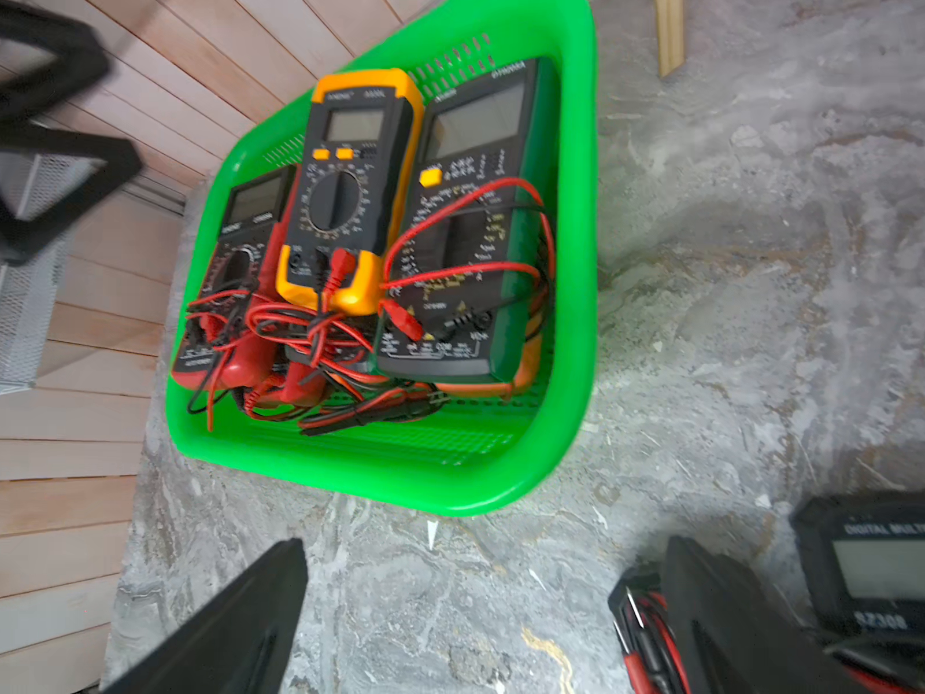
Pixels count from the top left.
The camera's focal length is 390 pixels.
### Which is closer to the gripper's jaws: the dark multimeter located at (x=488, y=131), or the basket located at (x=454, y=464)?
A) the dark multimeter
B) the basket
B

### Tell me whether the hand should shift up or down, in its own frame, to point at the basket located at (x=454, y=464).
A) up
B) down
B

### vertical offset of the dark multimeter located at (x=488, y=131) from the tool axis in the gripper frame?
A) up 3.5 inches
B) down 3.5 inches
A

